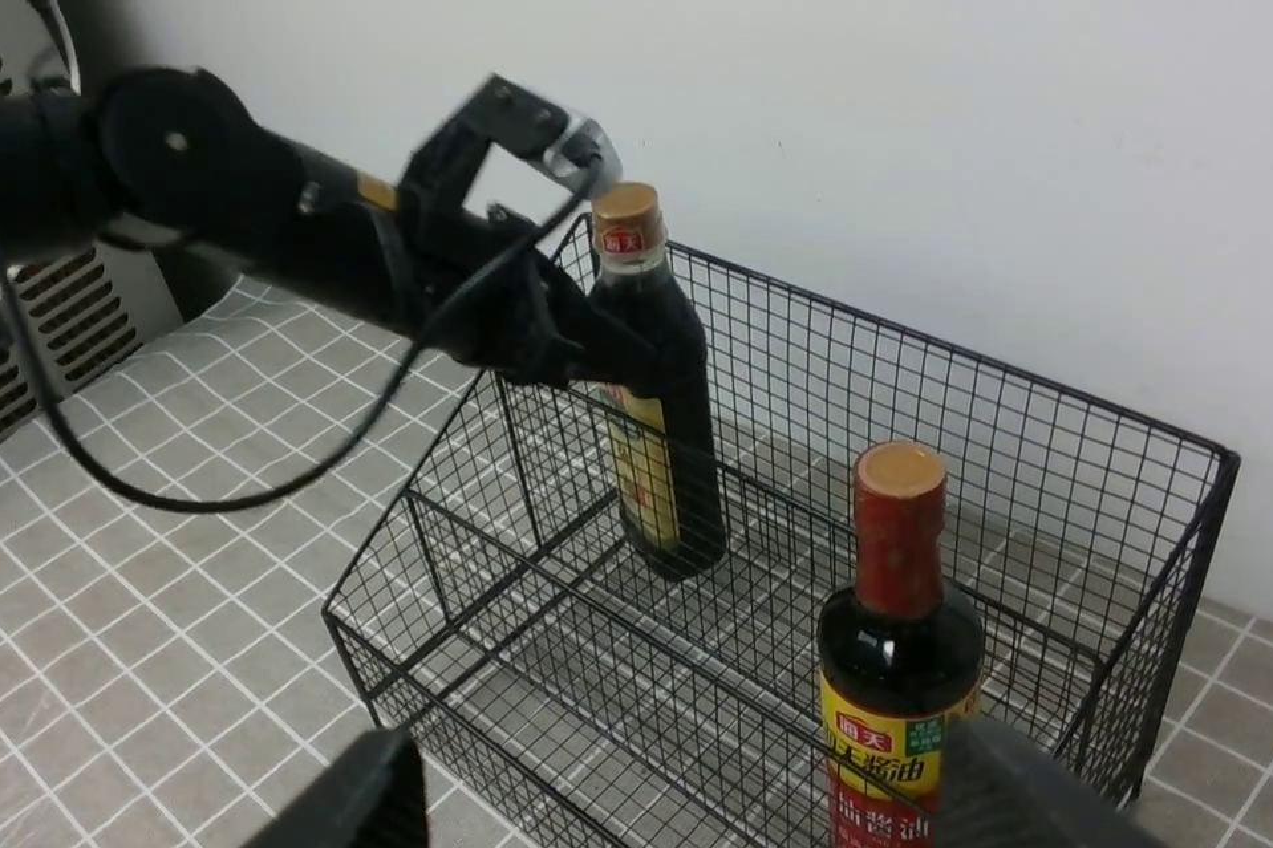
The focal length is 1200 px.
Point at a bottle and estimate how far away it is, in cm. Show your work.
Pixel: (898, 621)
Edges: (821, 676), (980, 676)
Size in the image = 980 - 821 = 159 px
Real size ≈ 6.2 cm
Depth = focal length × real size / size in the image = 1200 × 6.2 / 159 = 46.8 cm
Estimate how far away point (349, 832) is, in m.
0.094
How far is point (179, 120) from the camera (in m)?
0.444
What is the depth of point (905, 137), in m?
0.673
